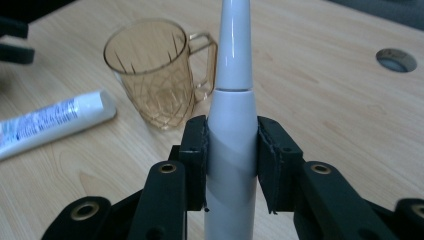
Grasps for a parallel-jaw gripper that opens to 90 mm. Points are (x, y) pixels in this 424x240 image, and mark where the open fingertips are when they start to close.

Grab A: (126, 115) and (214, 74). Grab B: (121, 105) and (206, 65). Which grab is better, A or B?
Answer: B

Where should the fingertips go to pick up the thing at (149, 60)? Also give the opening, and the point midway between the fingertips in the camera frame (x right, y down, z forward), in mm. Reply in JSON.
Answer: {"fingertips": [[112, 85], [190, 47]], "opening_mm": 89, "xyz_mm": [-59, -56, 221]}

